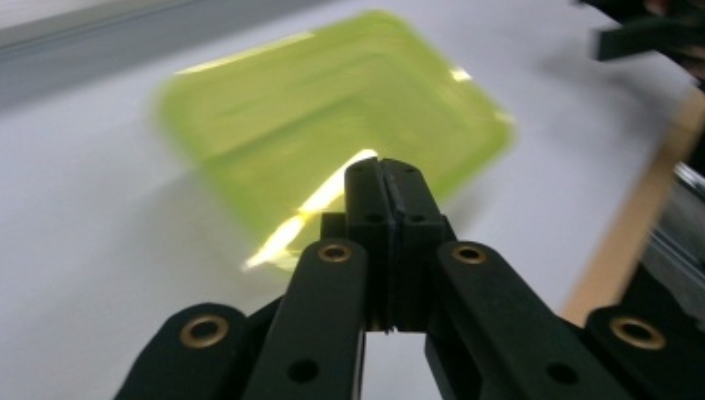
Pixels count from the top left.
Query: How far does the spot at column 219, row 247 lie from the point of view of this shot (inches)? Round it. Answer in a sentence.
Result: The distance from the camera to the spot at column 219, row 247 comes out to 7 inches.
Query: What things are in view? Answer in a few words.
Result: Yellow-green tray, white tabletop, black gripper
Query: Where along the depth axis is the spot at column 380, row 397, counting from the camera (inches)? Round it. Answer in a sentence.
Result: In camera coordinates, the spot at column 380, row 397 has a depth of 7 inches.
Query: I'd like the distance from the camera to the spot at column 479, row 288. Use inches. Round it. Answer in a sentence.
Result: The spot at column 479, row 288 appears at a camera distance of 3 inches.
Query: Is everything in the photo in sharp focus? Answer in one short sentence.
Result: No, the gripper is fairly sharp but the scene behind it is blurred.
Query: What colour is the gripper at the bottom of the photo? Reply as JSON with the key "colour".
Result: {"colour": "black"}
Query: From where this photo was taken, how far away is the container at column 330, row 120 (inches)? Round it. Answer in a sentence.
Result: The distance from the camera to the container at column 330, row 120 comes out to 10 inches.
